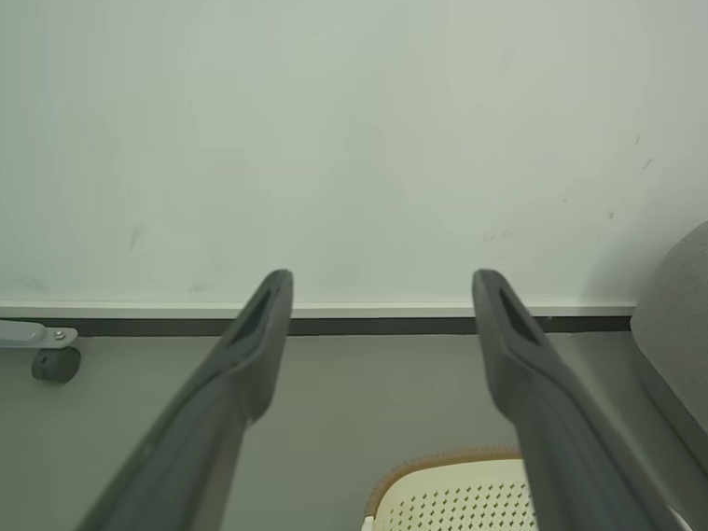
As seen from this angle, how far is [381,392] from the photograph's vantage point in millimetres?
719

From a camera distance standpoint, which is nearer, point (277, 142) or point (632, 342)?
point (277, 142)

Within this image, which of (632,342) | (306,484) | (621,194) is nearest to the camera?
(306,484)

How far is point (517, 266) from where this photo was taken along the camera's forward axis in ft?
2.494

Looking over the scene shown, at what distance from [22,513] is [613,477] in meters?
0.683

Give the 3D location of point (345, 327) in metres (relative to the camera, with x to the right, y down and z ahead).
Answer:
(-0.013, 0.112, 0.813)

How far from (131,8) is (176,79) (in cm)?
9.0

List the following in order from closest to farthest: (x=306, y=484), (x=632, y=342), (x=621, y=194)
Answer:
1. (x=306, y=484)
2. (x=621, y=194)
3. (x=632, y=342)

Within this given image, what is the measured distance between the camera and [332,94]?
60.0cm

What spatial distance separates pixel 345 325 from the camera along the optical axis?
0.811m

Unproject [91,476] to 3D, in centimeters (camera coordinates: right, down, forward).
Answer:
(-33.0, 26.6, 56.9)

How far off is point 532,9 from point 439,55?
12.9 cm

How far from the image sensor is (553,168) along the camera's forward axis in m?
0.671

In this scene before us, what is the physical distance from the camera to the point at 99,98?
1.924ft

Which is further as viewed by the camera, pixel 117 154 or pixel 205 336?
pixel 205 336

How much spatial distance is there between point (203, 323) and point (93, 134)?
13.03 inches

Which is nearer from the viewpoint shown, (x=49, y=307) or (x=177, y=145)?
(x=177, y=145)

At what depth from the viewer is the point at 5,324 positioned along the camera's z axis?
26.59 inches

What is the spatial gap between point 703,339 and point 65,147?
2.897 ft

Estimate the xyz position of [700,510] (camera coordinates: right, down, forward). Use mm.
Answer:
(468, 332, 557)

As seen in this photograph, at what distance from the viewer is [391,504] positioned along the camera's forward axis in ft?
1.487

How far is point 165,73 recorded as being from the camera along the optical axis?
57.6cm

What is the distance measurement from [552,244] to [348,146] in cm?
38.3
